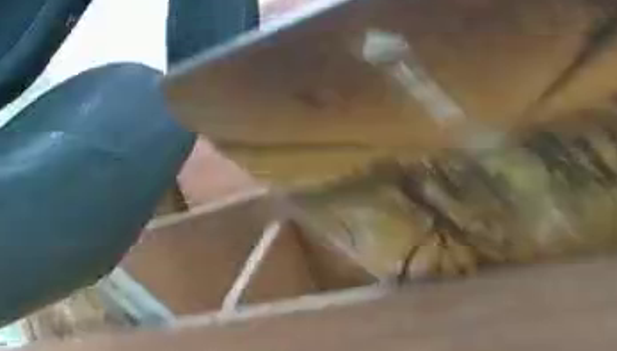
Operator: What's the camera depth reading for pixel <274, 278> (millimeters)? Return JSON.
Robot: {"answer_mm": 142}
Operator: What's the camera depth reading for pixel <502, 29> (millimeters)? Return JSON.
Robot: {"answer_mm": 67}
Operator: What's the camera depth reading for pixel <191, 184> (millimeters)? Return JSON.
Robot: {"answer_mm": 250}
